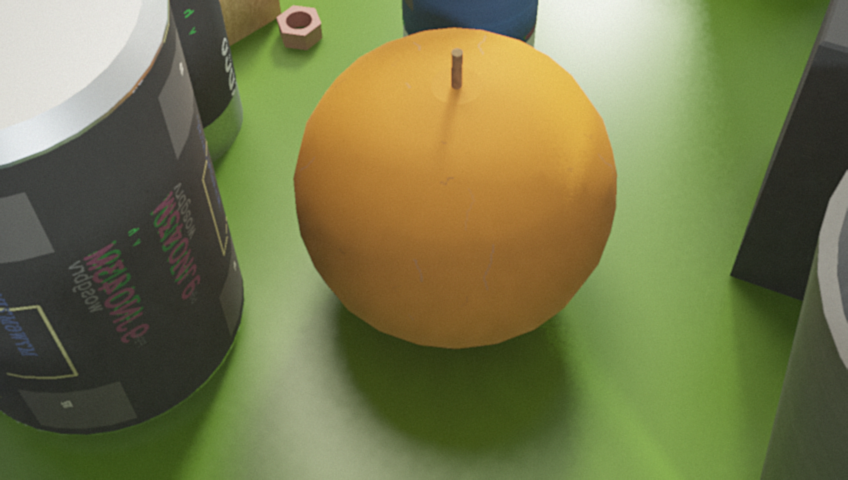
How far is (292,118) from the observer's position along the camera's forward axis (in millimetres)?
336

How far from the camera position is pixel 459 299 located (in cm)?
24.1

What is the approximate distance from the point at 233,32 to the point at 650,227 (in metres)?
0.148

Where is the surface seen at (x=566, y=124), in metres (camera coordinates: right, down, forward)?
(0.032, -0.026, 0.243)

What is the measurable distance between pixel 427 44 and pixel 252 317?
0.091 m

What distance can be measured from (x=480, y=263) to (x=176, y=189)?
0.067 meters

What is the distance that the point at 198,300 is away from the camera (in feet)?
0.835

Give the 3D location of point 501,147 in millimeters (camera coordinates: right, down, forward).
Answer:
(17, -20, 235)

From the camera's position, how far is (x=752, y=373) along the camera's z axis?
11.09 inches

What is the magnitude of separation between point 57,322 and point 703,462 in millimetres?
156

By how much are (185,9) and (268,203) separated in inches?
2.48

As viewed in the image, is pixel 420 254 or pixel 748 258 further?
pixel 748 258

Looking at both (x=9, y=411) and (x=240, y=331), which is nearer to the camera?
(x=9, y=411)

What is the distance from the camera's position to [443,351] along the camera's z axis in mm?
287

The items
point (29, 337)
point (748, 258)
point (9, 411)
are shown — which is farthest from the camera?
point (748, 258)

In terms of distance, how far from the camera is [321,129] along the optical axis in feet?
0.824

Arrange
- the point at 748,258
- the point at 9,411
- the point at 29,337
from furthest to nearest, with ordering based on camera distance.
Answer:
the point at 748,258 → the point at 9,411 → the point at 29,337

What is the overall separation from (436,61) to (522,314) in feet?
0.201

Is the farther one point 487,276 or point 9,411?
point 9,411

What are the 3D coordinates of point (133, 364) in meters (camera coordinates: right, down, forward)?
(-0.067, 0.029, 0.250)

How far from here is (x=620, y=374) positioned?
0.925 ft

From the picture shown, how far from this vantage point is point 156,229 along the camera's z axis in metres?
0.225

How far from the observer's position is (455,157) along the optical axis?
0.233m
